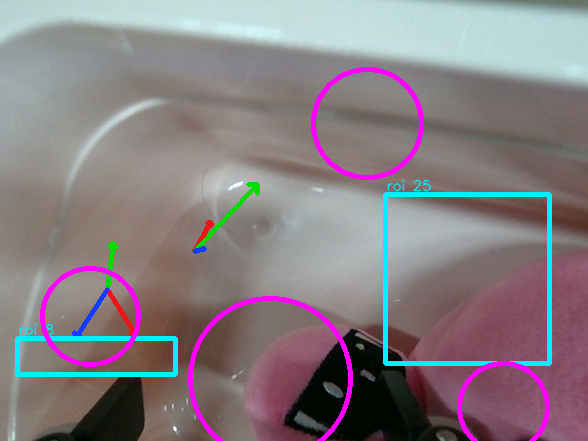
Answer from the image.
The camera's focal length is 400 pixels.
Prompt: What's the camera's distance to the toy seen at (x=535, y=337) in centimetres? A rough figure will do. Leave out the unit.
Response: 12

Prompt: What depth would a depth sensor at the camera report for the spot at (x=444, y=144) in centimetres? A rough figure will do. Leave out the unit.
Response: 11

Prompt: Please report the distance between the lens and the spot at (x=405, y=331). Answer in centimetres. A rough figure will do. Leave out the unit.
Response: 21

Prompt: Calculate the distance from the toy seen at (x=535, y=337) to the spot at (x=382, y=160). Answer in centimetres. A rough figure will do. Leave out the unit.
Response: 8

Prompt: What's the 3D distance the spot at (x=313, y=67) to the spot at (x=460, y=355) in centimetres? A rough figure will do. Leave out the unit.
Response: 11

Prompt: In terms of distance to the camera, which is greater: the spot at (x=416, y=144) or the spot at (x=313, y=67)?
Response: spot at (x=416, y=144)

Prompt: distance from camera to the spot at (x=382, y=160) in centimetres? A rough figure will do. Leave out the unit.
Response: 15

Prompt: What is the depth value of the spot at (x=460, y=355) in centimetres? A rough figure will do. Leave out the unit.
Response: 13

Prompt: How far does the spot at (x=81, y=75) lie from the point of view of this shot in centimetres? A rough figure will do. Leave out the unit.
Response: 11

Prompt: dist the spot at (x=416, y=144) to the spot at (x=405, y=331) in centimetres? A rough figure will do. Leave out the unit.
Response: 12

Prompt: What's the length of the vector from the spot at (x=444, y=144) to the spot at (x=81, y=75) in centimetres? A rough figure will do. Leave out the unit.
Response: 10

